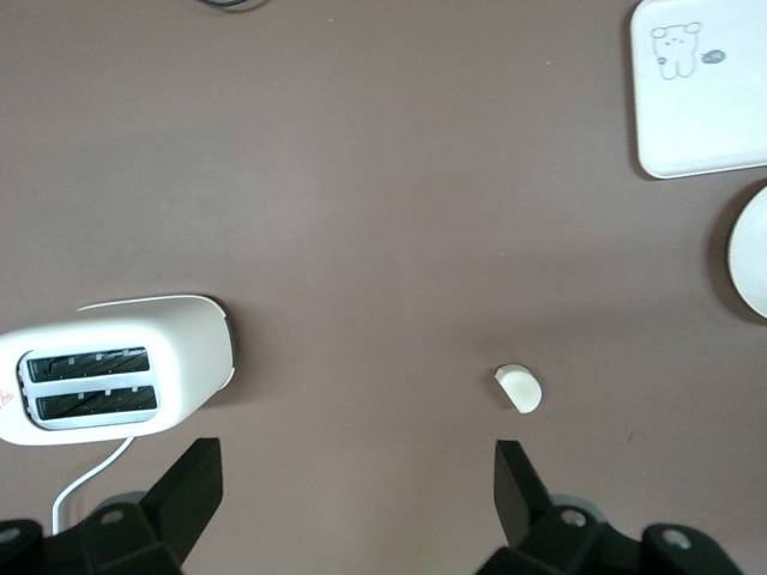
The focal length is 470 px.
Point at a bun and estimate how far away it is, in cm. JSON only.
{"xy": [520, 388], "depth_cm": 60.1}
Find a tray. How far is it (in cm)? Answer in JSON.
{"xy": [701, 90], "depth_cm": 57.6}
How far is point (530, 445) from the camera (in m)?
0.647
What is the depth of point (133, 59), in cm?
58.8
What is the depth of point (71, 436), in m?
0.483
